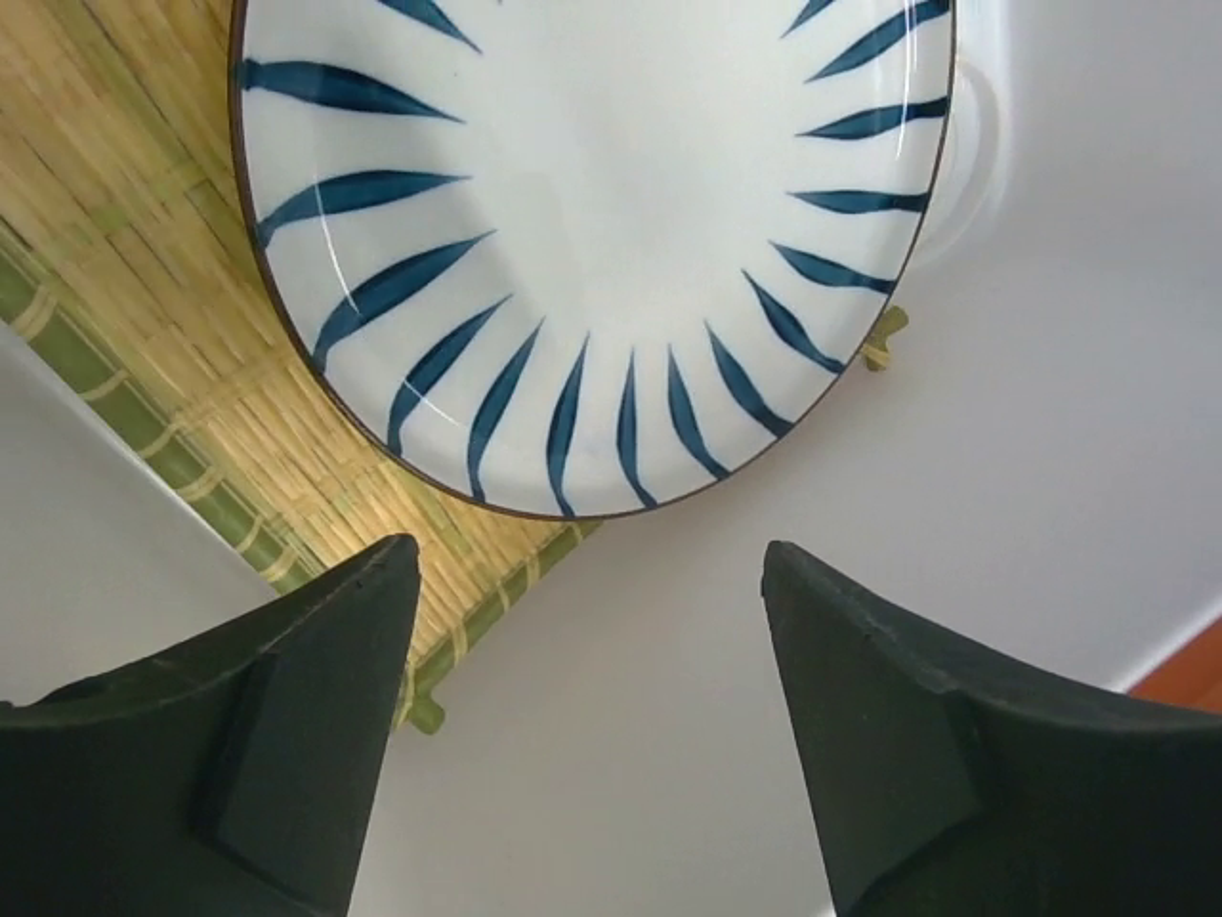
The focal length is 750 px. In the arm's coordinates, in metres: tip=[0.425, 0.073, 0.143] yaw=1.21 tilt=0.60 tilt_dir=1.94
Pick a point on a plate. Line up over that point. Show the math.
Plate: pixel (579, 243)
Where the gripper would land: (473, 419)
Gap right in the picture ≈ 0.036 m
Gap up in the picture ≈ 0.043 m
Picture right, in the arm's axes = (cos(yaw), sin(yaw)) = (cos(1.21), sin(1.21)) = (0.353, 0.936)
Picture up, in the arm's axes = (-sin(yaw), cos(yaw)) = (-0.936, 0.353)
Move = gap right * picture right + gap up * picture up = 0.036 * (0.353, 0.936) + 0.043 * (-0.936, 0.353) = (-0.028, 0.049) m
Target = tip + move = (0.425, 0.073) + (-0.028, 0.049) = (0.397, 0.122) m
Distance to move = sqrt((-0.028)^2 + 0.049^2) = 0.056 m
Lined up before moving (within 0.02 m)? 0.056 >= 0.02, so no
